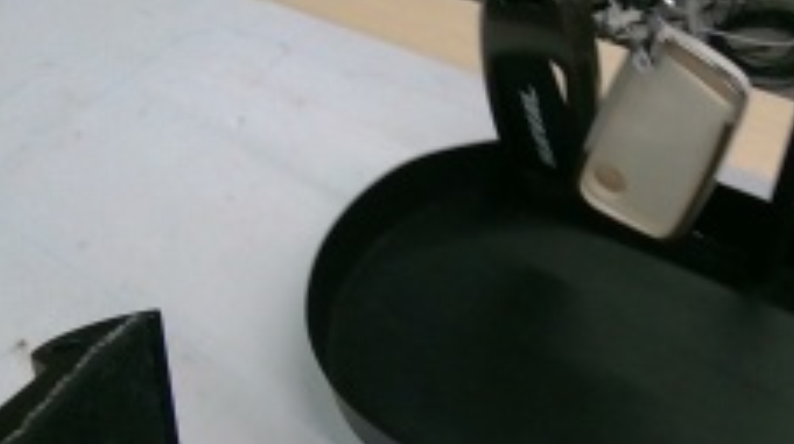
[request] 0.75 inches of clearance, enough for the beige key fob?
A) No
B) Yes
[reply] A
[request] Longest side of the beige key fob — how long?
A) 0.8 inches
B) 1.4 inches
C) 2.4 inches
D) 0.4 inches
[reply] C
